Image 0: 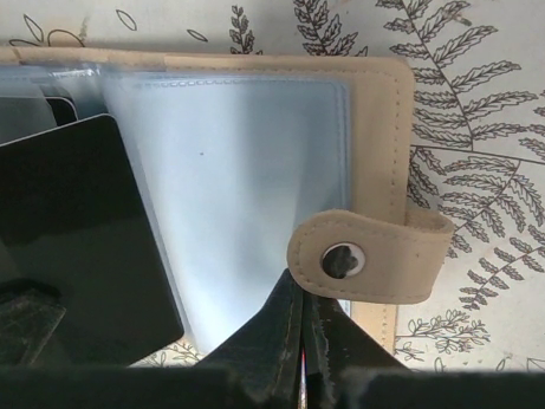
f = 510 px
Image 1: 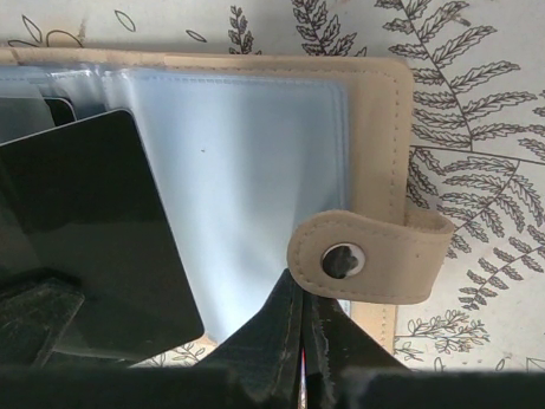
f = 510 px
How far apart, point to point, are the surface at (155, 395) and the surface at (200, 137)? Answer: The real-world distance between the surface at (155, 395) and the surface at (200, 137) is approximately 10.4 centimetres.
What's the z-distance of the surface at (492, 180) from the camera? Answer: The surface at (492, 180) lies at roughly 12.2 centimetres from the camera.
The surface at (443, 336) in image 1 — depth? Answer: The z-distance from the camera to the surface at (443, 336) in image 1 is 15.2 centimetres.
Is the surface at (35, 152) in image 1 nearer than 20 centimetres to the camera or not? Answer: yes
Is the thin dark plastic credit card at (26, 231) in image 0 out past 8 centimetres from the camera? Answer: yes
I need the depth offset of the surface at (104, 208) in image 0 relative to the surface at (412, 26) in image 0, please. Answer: The additional distance from the camera to the surface at (104, 208) in image 0, beyond the surface at (412, 26) in image 0, is 3.4 centimetres.
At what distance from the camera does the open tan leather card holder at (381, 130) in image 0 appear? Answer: Measured from the camera, the open tan leather card holder at (381, 130) in image 0 is 11.8 centimetres away.
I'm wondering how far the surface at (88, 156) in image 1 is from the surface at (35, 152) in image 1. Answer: The surface at (35, 152) in image 1 and the surface at (88, 156) in image 1 are 1.3 centimetres apart.
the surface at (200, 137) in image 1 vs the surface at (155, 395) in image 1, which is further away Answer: Of the surface at (200, 137) in image 1 and the surface at (155, 395) in image 1, the camera is farther from the surface at (200, 137) in image 1.
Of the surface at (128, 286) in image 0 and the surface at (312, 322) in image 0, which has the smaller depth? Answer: Of the surface at (128, 286) in image 0 and the surface at (312, 322) in image 0, the shallower in depth is the surface at (312, 322) in image 0.
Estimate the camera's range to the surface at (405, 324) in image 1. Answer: The depth of the surface at (405, 324) in image 1 is 15.4 centimetres.
